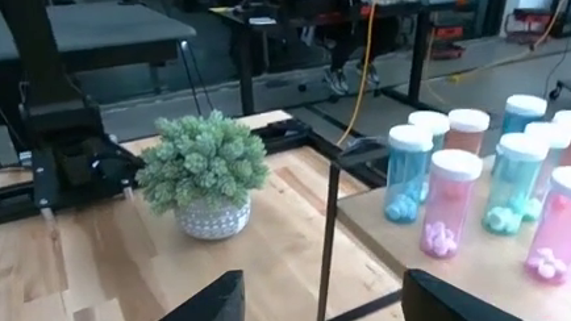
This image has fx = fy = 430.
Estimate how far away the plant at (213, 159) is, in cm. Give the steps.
Actual span ≈ 13.1 cm
Edge pixels: (146, 165), (264, 155)
Span in the image = √((264 - 146)² + (165 - 155)²) = 118 px
Depth = focal length × actual span / span in the image = 430 × 13.1 / 118 = 47.7 cm
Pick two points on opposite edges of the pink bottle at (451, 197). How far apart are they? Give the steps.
Actual span ≈ 6.5 cm
Edge pixels: (443, 258), (458, 151)
Span in the image = √((458 - 443)² + (258 - 151)²) = 108 px
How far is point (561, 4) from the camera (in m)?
4.561
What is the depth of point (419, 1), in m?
2.574
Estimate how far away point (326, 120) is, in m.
3.062
